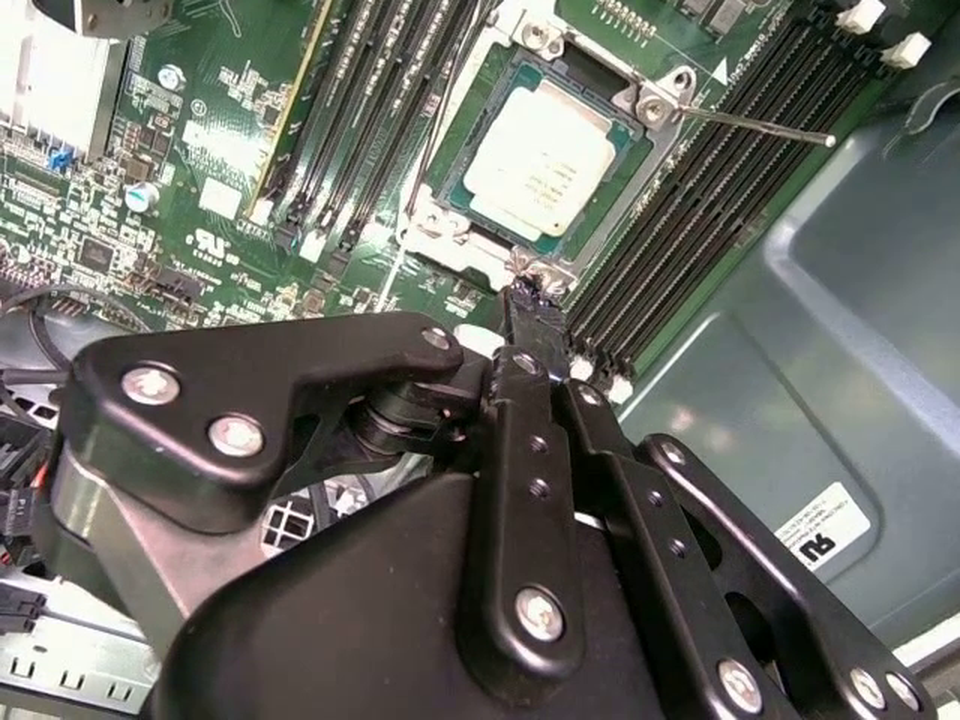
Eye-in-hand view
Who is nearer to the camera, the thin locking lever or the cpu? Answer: The thin locking lever.
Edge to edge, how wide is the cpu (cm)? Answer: Around 4cm.
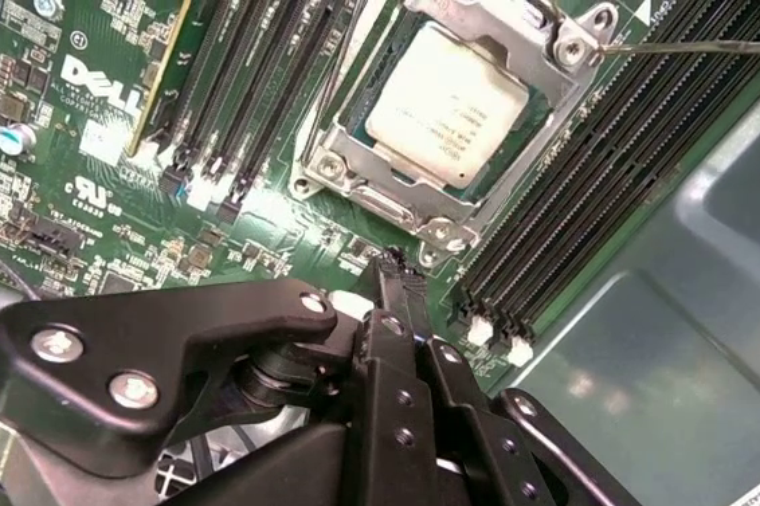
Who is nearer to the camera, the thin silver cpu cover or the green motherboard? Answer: The thin silver cpu cover.
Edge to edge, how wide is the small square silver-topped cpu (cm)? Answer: Around 4cm.
